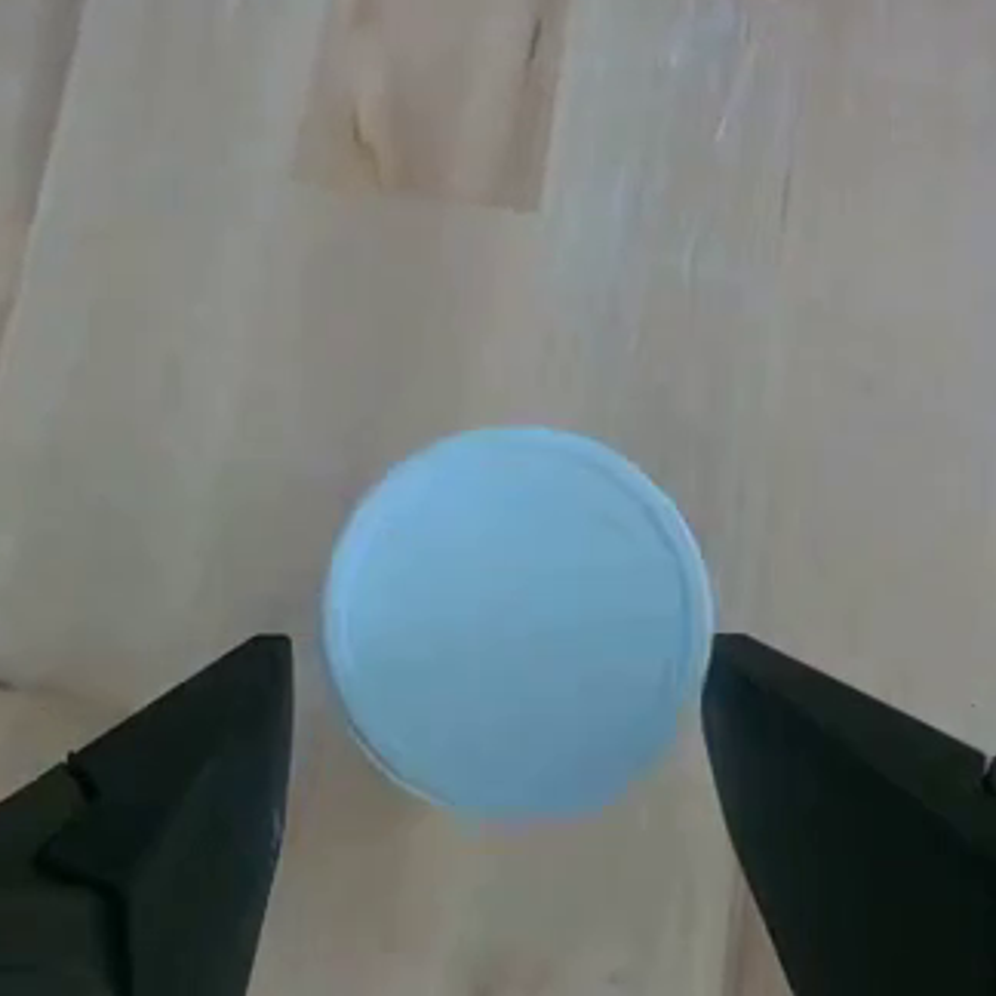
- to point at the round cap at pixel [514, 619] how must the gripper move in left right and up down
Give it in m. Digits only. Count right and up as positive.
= (-0.002, +0.016)
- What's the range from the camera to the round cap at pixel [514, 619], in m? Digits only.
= 0.089
